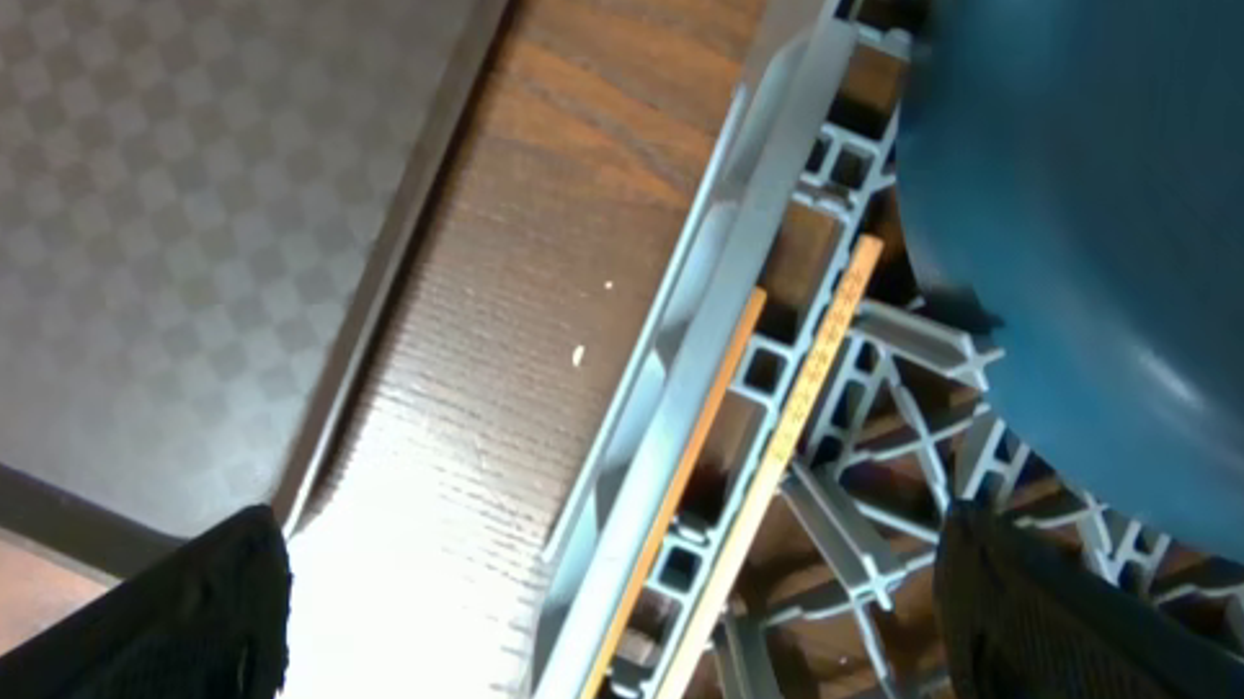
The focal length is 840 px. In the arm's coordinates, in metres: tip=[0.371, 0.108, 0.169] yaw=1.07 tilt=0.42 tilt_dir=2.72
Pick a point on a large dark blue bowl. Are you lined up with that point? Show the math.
Large dark blue bowl: at (1165, 119)
Spot straight below the gripper: (615, 385)
Offset right in the picture ≈ 0.110 m
Offset up in the picture ≈ 0.065 m
Picture right, in the arm's axes = (cos(yaw), sin(yaw)) = (cos(1.07), sin(1.07)) = (0.480, 0.877)
Picture up, in the arm's axes = (-sin(yaw), cos(yaw)) = (-0.877, 0.480)
Move = offset right * picture right + offset up * picture up = 0.110 * (0.480, 0.877) + 0.065 * (-0.877, 0.480) = (-0.004, 0.128) m
New position = tip + move = (0.371, 0.108) + (-0.004, 0.128) = (0.367, 0.236) m
Length of the move = sqrt((-0.004)^2 + 0.128^2) = 0.128 m
Lined up (within 0.02 m)? 0.128 >= 0.02, so no
